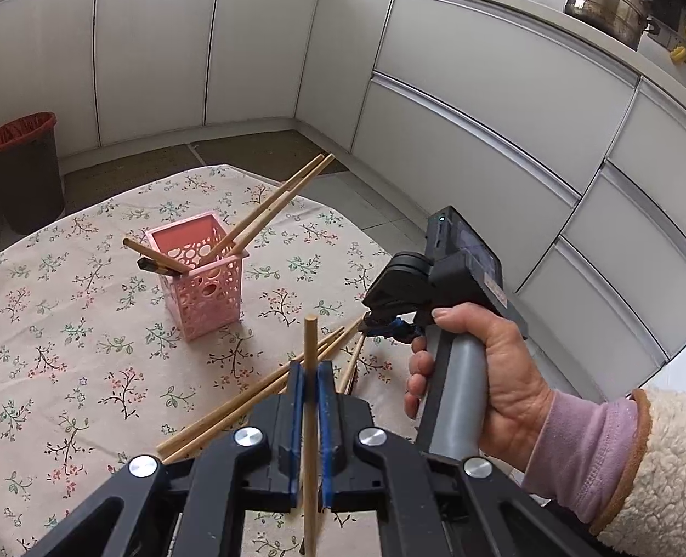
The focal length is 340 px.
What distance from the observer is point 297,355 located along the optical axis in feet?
1.154

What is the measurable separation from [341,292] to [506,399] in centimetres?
28.0

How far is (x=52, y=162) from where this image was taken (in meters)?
0.641

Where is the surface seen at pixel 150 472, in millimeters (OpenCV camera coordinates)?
(-43, 44, 59)

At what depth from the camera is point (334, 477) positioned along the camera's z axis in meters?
0.069

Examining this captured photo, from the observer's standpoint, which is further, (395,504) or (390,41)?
(390,41)

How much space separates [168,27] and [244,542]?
125.3 centimetres

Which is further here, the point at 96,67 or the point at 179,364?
the point at 96,67

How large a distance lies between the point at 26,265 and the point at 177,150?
0.930m

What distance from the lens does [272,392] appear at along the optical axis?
0.310 m

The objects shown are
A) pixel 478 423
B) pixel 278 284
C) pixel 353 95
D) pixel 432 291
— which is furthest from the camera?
pixel 353 95

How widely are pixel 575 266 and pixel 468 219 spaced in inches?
12.94

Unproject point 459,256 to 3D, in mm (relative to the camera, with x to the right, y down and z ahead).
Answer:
(79, -15, 219)

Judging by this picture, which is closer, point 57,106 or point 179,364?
point 179,364

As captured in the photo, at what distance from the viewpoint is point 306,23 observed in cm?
103.2

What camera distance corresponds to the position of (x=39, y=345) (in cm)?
25.9

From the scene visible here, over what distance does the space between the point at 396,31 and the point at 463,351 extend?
1007mm

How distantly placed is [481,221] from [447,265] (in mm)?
719

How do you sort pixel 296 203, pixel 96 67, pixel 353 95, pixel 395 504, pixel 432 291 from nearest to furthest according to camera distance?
pixel 395 504 < pixel 432 291 < pixel 296 203 < pixel 96 67 < pixel 353 95

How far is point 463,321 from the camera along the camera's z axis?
0.208m

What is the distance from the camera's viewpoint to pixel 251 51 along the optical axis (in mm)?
1003

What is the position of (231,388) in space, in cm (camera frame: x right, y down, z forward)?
(-10.8, 10.7, 30.5)

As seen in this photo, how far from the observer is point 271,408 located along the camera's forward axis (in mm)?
92
